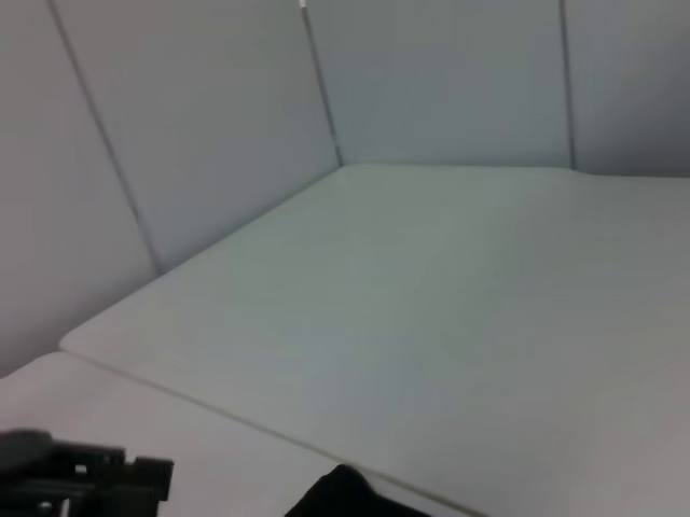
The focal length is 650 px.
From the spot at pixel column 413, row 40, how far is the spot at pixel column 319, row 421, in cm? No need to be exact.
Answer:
60 centimeters
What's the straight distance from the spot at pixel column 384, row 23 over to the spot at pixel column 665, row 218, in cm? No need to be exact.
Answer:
47 centimeters
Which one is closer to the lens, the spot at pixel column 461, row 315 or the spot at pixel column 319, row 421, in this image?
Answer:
The spot at pixel column 319, row 421
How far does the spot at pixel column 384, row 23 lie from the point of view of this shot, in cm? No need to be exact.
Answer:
94 centimeters
